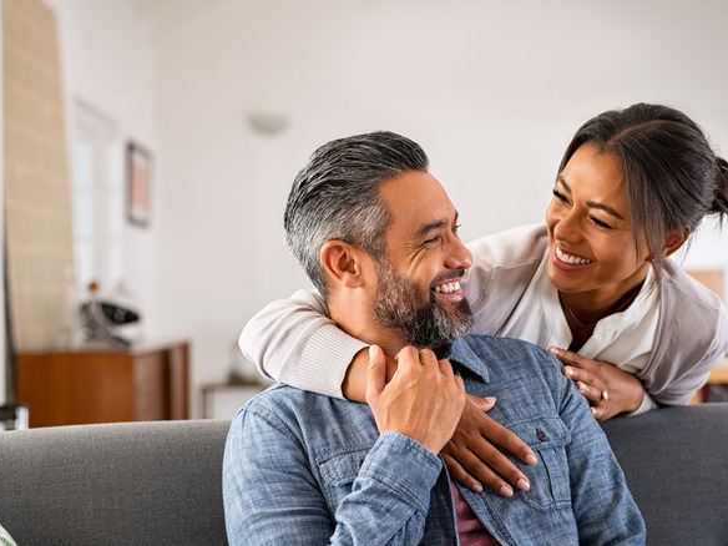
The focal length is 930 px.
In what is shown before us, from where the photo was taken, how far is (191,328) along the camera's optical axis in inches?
273

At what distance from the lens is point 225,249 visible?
274 inches

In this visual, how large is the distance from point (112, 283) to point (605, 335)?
4.48 meters

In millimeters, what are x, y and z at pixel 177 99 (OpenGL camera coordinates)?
(-1379, 1288, -6967)

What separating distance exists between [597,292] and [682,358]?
200mm

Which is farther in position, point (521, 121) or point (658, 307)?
point (521, 121)

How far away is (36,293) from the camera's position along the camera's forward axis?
4321mm

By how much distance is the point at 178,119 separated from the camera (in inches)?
273

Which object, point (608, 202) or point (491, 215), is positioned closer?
point (608, 202)

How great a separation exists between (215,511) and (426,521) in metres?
0.40

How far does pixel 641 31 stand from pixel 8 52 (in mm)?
4912

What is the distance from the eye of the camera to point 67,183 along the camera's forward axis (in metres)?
4.78

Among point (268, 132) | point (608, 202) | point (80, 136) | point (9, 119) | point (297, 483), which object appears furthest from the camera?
point (268, 132)

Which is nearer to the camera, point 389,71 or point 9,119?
point 9,119

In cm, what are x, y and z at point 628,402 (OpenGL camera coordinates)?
(49, -24, -172)

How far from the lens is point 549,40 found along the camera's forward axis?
23.4ft

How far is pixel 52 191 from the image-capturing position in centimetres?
456

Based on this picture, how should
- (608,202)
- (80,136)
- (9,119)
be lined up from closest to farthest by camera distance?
(608,202) → (9,119) → (80,136)

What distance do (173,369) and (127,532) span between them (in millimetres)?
3986

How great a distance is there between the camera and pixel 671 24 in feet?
23.5

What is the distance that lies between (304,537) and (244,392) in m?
5.51

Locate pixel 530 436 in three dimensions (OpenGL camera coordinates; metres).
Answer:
(0.27, -0.26, -1.48)

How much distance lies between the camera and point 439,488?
4.58 ft
